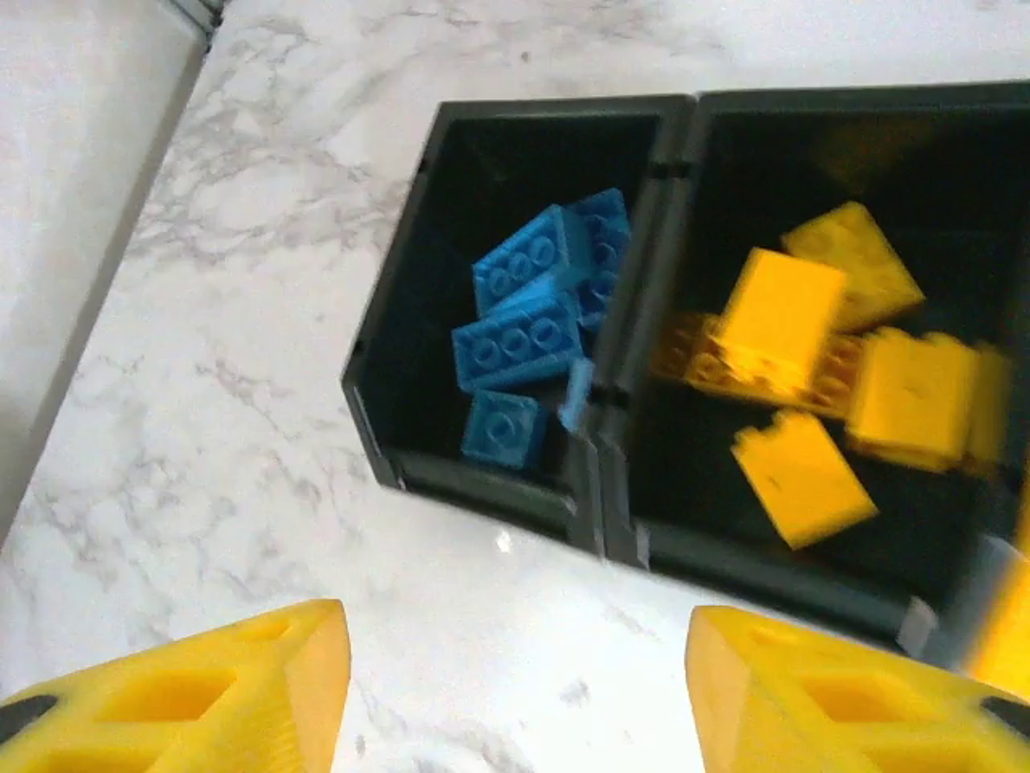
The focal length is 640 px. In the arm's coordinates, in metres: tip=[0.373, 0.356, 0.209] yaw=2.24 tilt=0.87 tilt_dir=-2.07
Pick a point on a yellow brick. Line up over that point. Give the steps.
Yellow brick: pixel (845, 240)
Spot straight below the gripper: (719, 629)
Gap right in the picture ≈ 0.069 m
Gap up in the picture ≈ 0.147 m
Picture right, in the arm's axes = (cos(yaw), sin(yaw)) = (cos(2.24), sin(2.24)) = (-0.620, 0.784)
Picture up, in the arm's axes = (-sin(yaw), cos(yaw)) = (-0.784, -0.620)
Move = gap right · picture right + gap up · picture up = 0.069 · (-0.620, 0.784) + 0.147 · (-0.784, -0.620) = (-0.158, -0.037) m
Goal = tip + move = (0.373, 0.356) + (-0.158, -0.037) = (0.215, 0.319) m
Length of the move = √((-0.158)² + (-0.037)²) = 0.162 m
Lined up already (within 0.02 m)? 0.162 ≥ 0.02, so no
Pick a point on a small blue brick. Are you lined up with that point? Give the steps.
Small blue brick: pixel (506, 427)
Spot straight below the gripper: (719, 629)
Gap right in the picture ≈ -0.085 m
Gap up in the picture ≈ 0.089 m
Picture right, in the arm's axes = (cos(yaw), sin(yaw)) = (cos(2.24), sin(2.24)) = (-0.620, 0.784)
Picture up, in the arm's axes = (-sin(yaw), cos(yaw)) = (-0.784, -0.620)
Move = gap right · picture right + gap up · picture up = -0.085 · (-0.620, 0.784) + 0.089 · (-0.784, -0.620) = (-0.017, -0.122) m
Goal = tip + move = (0.373, 0.356) + (-0.017, -0.122) = (0.356, 0.234) m
Length of the move = √((-0.017)² + (-0.122)²) = 0.123 m
Lined up (within 0.02 m)? 0.123 ≥ 0.02, so no
